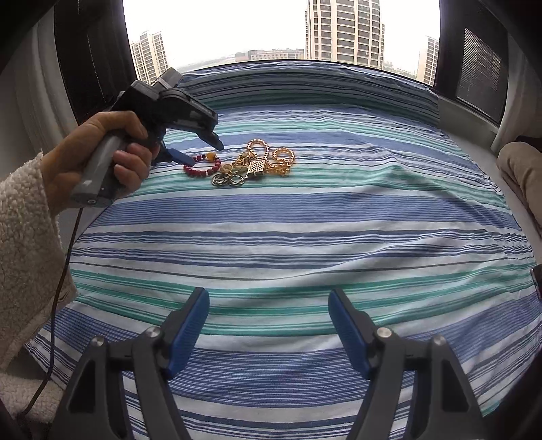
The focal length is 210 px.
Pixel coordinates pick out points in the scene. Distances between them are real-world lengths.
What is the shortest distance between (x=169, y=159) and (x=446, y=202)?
466 mm

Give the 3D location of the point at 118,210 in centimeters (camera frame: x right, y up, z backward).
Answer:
(-26.4, 4.1, -29.4)

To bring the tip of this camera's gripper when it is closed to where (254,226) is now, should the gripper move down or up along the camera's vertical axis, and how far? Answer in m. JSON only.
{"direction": "up", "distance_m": 0.044}

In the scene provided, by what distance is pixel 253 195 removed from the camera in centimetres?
28.6

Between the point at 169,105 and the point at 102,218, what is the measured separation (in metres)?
0.249

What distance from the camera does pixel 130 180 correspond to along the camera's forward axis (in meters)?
0.160

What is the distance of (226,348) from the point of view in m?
0.163

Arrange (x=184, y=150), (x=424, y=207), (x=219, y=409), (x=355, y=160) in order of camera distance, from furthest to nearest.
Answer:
(x=184, y=150) > (x=355, y=160) > (x=424, y=207) > (x=219, y=409)

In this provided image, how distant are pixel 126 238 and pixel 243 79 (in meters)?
0.550

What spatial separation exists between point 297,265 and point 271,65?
61.2 centimetres

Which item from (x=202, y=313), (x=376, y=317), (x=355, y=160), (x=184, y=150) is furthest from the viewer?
(x=184, y=150)

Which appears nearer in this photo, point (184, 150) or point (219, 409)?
point (219, 409)

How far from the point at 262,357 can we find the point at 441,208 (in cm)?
33.1

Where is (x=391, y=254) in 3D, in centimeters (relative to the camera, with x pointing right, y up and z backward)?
(13.9, -2.3, -20.5)

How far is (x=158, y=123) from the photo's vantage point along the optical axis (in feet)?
0.608

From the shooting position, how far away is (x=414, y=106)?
1.555ft

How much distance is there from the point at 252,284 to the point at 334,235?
4.25 inches

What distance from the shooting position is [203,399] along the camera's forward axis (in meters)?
0.131

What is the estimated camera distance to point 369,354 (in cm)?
6.4

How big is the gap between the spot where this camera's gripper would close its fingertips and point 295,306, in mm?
69

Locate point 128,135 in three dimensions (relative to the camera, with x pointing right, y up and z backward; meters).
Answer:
(-0.144, 0.101, -0.160)

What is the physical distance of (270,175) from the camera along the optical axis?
1.026 ft

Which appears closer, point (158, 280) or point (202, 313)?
point (202, 313)

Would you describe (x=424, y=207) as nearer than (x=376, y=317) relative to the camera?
No

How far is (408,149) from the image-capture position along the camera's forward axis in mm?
361

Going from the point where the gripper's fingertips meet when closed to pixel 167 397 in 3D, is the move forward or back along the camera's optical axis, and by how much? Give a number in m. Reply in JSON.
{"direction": "back", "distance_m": 0.086}

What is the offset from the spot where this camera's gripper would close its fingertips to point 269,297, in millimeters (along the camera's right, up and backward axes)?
(0, -24, -63)
